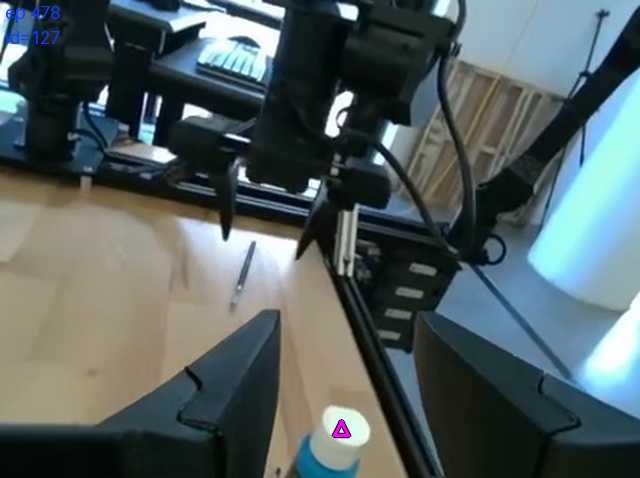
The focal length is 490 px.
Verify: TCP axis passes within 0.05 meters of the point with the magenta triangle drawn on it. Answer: Nope.
